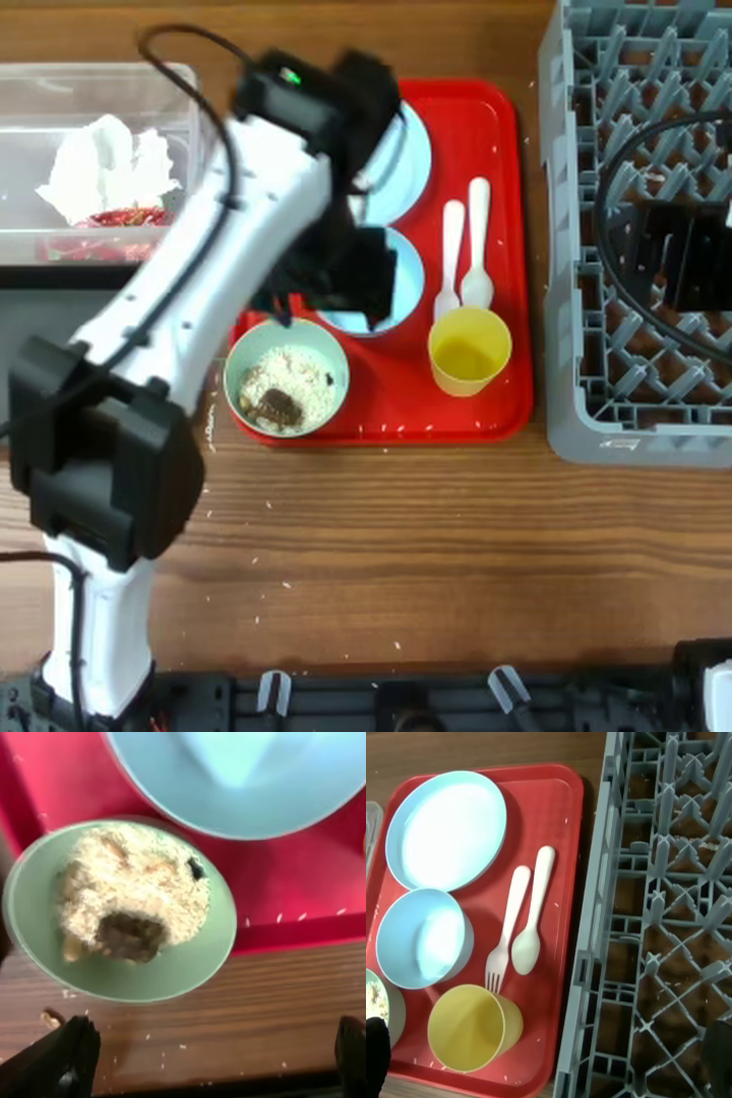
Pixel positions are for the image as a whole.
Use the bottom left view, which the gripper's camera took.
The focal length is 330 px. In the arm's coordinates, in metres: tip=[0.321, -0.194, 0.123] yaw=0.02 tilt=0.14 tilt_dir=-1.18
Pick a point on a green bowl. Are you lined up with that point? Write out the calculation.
Green bowl: at (195, 961)
Going straight down, the gripper lands at: (206, 867)
Offset right in the picture ≈ -0.008 m
Offset up in the picture ≈ -0.057 m
Picture right, in the arm's axes = (cos(yaw), sin(yaw)) = (cos(0.02), sin(0.02)) = (1.000, 0.020)
Picture up, in the arm's axes = (-sin(yaw), cos(yaw)) = (-0.020, 1.000)
Move = offset right · picture right + offset up · picture up = -0.008 · (1.000, 0.020) + (-0.057) · (-0.020, 1.000) = (-0.007, -0.057) m
Goal = tip + move = (0.321, -0.194) + (-0.007, -0.057) = (0.314, -0.251) m
Distance to move = √((-0.007)² + (-0.057)²) = 0.057 m
Lined up (within 0.02 m)? 0.057 ≥ 0.02, so no
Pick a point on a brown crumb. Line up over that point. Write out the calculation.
Brown crumb: at (49, 1019)
Going straight down, the gripper lands at: (206, 867)
Offset right in the picture ≈ -0.138 m
Offset up in the picture ≈ -0.151 m
Picture right, in the arm's axes = (cos(yaw), sin(yaw)) = (cos(0.02), sin(0.02)) = (1.000, 0.020)
Picture up, in the arm's axes = (-sin(yaw), cos(yaw)) = (-0.020, 1.000)
Move = offset right · picture right + offset up · picture up = -0.138 · (1.000, 0.020) + (-0.151) · (-0.020, 1.000) = (-0.135, -0.154) m
Goal = tip + move = (0.321, -0.194) + (-0.135, -0.154) = (0.186, -0.348) m
Distance to move = √((-0.135)² + (-0.154)²) = 0.205 m
Lined up to begin with (within 0.02 m)? 0.205 ≥ 0.02, so no
